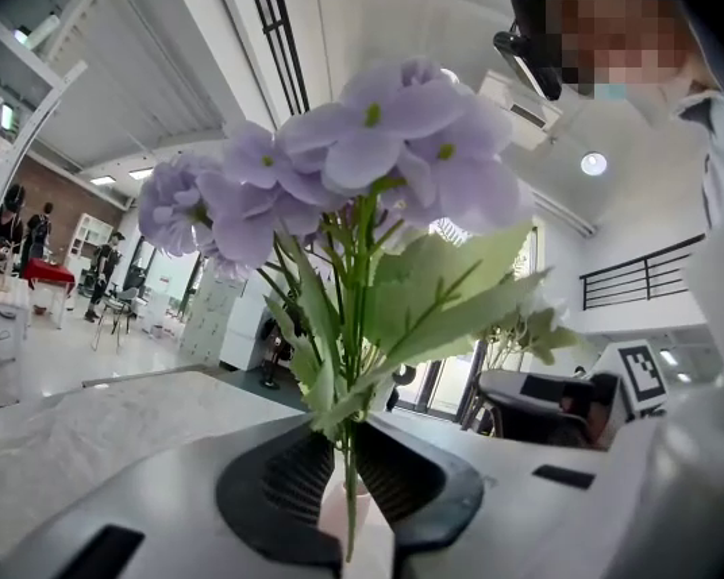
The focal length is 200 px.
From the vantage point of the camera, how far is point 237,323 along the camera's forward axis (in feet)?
8.505

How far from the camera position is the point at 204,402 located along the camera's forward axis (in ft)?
1.241

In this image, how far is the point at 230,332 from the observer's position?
2.562m

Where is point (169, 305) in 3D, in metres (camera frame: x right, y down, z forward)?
(-4.019, 0.239, 3.226)

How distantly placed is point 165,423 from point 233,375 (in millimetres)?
2464

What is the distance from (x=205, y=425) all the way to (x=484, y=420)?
4.114 metres

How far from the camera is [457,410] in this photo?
3233 mm

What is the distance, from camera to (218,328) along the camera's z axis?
264.0 cm

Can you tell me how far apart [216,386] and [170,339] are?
12.623 feet

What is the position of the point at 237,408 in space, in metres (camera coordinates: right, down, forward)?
(-0.326, 0.309, 0.422)

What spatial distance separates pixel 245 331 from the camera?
2564 millimetres

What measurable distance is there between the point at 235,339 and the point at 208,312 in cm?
73.0

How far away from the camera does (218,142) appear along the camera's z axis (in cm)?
162.6

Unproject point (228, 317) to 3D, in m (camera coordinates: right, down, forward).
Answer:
(-1.994, 0.395, 2.673)

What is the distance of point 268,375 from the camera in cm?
244.2

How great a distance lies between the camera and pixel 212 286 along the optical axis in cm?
279.4

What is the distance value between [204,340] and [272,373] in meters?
1.297

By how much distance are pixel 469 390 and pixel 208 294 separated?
4834 millimetres
